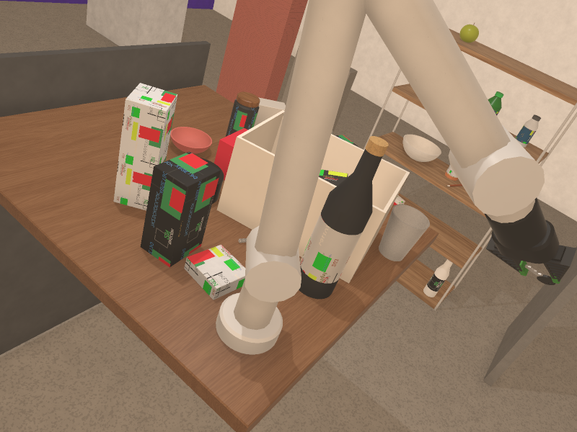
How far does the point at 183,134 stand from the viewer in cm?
113.7

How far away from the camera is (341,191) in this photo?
0.746 metres

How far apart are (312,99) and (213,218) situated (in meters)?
0.494

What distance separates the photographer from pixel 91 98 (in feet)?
3.849

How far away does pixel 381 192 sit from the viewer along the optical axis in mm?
1012

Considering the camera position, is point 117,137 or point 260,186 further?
point 117,137

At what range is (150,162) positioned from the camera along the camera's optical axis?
83.7 centimetres

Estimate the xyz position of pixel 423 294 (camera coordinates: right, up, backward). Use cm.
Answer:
(63.8, -37.3, -226.1)

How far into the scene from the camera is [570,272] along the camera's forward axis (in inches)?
68.79

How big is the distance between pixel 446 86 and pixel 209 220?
1.877 feet

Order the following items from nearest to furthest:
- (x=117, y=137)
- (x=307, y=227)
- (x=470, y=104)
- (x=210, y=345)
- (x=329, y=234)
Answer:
(x=470, y=104)
(x=210, y=345)
(x=329, y=234)
(x=307, y=227)
(x=117, y=137)

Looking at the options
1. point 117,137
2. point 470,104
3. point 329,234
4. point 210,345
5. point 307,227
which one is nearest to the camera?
point 470,104

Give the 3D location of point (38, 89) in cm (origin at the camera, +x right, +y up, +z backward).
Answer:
(-54.8, 27.7, -105.0)

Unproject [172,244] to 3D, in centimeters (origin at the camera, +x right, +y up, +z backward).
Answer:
(-18.8, -4.6, -77.3)

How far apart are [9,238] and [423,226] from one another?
1.014m

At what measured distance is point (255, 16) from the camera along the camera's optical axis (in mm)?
2732

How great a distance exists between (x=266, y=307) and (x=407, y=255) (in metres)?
0.467

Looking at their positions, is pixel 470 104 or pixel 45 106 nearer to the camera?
pixel 470 104

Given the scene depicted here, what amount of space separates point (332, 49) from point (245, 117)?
0.697 m

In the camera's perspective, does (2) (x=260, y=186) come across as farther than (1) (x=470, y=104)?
Yes

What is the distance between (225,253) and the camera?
82.8 centimetres

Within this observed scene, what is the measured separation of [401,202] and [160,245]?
66.15 inches

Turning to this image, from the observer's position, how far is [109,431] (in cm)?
135.3
